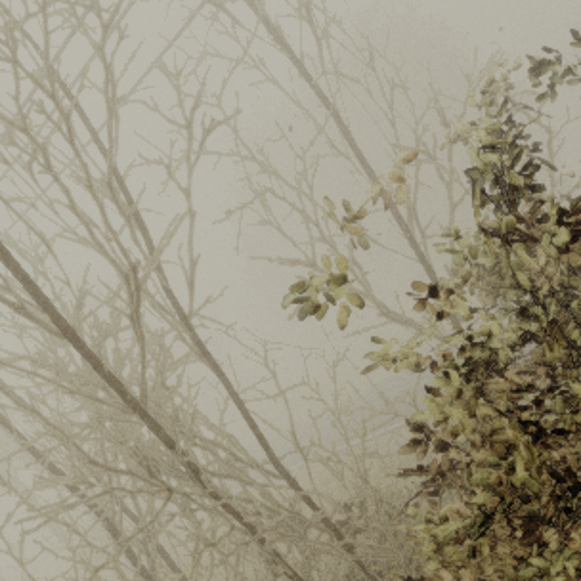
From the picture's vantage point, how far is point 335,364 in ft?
26.3

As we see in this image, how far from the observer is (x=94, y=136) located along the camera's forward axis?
6.63m

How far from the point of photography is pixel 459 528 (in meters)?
4.08

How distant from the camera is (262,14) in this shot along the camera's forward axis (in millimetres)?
9756

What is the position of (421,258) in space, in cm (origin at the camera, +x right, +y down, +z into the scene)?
(211, -43, 957)

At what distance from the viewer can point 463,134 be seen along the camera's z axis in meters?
5.91

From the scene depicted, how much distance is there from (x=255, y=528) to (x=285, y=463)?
19.5 metres

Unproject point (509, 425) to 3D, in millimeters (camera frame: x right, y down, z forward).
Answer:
(1061, 654, 2753)

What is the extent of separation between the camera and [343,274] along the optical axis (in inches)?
114

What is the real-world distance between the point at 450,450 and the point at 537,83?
11.2 ft

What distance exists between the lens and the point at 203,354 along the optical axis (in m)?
6.48

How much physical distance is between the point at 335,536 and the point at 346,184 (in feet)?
109

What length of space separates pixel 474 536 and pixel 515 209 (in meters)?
2.01

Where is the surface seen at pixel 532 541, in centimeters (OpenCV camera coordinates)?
(168, 175, 383)

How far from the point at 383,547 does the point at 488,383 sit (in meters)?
3.86

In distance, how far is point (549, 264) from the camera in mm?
4448

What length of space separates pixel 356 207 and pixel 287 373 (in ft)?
83.9
